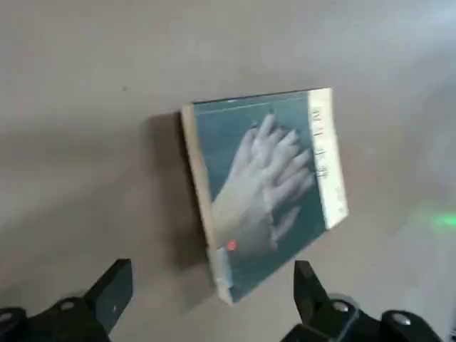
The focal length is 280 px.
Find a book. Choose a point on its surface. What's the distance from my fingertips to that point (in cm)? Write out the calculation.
Where the fingertips would meet: pixel (214, 264), depth: about 15.6 cm
Book: pixel (263, 151), depth: about 25.2 cm
Ahead = object depth - fingertip depth = 25.2 - 15.6 = 9.6 cm
Right of the fingertips: about 4.0 cm
Down from the fingertips: about -7.2 cm
Straight-line distance = sqrt(ahead^2 + right^2 + down^2) = sqrt(9.6^2 + 4.0^2 + (-7.2)^2) = 12.6 cm
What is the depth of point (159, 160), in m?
0.218
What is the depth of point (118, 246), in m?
0.201
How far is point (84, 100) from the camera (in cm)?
18.2
